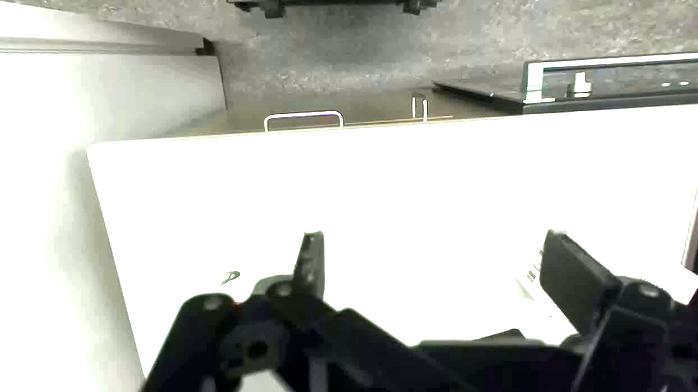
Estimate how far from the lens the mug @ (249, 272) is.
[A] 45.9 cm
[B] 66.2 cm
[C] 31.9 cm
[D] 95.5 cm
A
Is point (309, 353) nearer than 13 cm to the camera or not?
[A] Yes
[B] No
A
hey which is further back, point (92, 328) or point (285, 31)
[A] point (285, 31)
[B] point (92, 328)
A
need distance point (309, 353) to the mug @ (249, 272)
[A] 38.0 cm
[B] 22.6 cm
A
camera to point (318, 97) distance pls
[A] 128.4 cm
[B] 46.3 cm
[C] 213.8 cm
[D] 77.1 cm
A
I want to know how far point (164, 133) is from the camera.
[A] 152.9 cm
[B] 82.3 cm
B
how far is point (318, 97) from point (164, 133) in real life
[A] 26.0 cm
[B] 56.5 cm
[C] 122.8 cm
B
